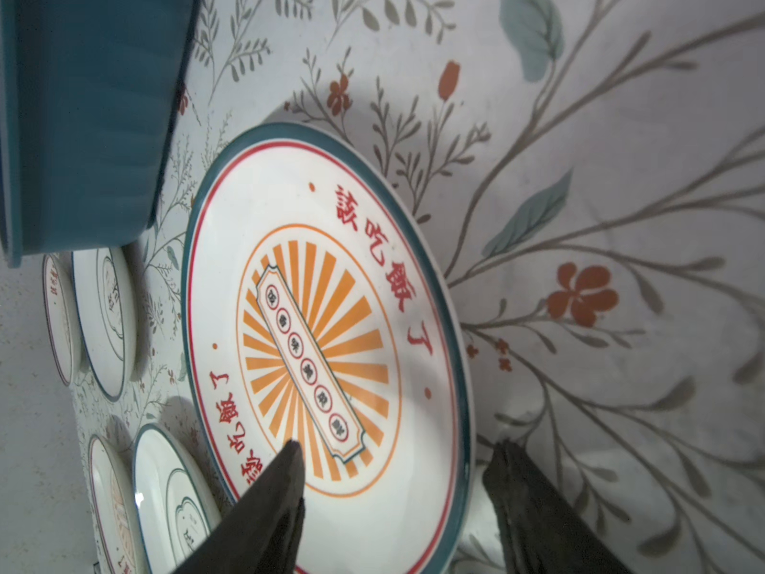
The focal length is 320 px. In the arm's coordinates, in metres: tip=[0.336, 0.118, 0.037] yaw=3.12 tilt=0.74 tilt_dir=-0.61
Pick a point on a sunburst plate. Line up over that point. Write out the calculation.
Sunburst plate: pixel (324, 324)
Where the gripper would land: (423, 441)
Gap right in the image ≈ -0.050 m
Gap up in the image ≈ 0.030 m
Image right, in the arm's axes = (cos(yaw), sin(yaw)) = (cos(3.12), sin(3.12)) = (-1.000, 0.022)
Image up, in the arm's axes = (-sin(yaw), cos(yaw)) = (-0.022, -1.000)
Move = gap right · image right + gap up · image up = -0.050 · (-1.000, 0.022) + 0.030 · (-0.022, -1.000) = (0.049, -0.031) m
Target = tip + move = (0.336, 0.118) + (0.049, -0.031) = (0.385, 0.087) m
Distance to move = √(0.049² + (-0.031)²) = 0.058 m
Lined up to begin with (within 0.02 m)? 0.058 ≥ 0.02, so no
